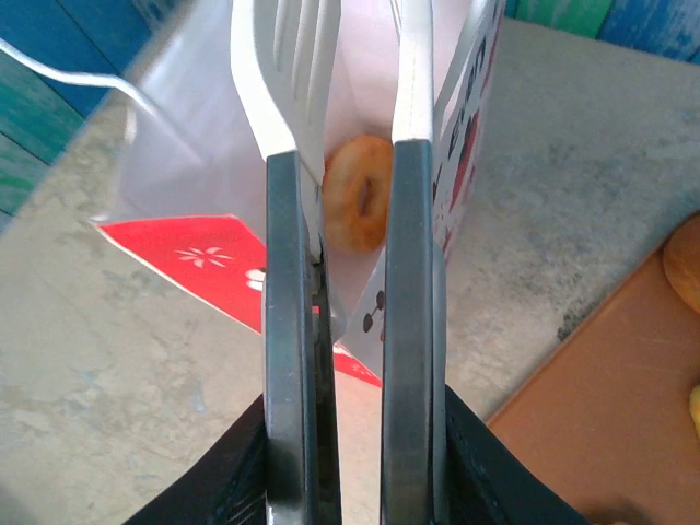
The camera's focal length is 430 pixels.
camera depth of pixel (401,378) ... 7.1 centimeters.
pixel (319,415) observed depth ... 8.3 centimeters.
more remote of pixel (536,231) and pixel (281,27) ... Pixel (536,231).
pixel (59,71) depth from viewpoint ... 52.5 centimeters.
